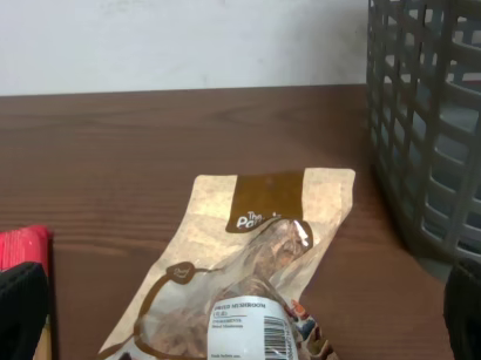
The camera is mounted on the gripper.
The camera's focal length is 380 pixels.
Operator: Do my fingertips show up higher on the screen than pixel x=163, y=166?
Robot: No
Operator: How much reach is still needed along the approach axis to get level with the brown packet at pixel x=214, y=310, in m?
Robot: 0.089 metres
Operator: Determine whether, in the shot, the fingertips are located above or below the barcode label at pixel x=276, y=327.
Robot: Above
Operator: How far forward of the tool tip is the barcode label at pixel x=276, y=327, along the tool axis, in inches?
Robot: 2.9 inches
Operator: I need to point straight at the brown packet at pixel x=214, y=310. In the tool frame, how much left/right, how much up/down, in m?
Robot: Left by 0.008 metres / down by 0.111 metres
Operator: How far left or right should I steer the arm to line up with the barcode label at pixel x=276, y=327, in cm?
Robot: Right by 2.7 centimetres
